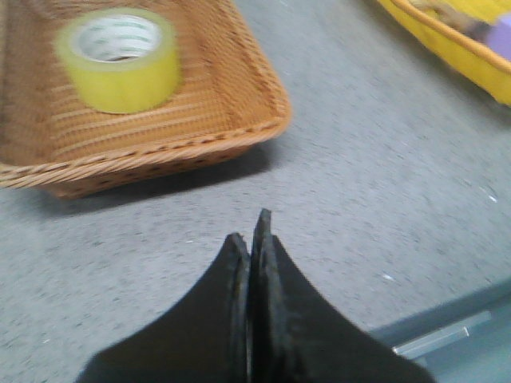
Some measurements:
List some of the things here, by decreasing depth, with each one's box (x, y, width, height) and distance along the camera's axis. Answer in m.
1. yellow tape roll: [55, 8, 126, 105]; 0.441 m
2. yellow basket: [378, 0, 133, 105]; 0.401 m
3. brown wicker basket: [0, 0, 291, 198]; 0.397 m

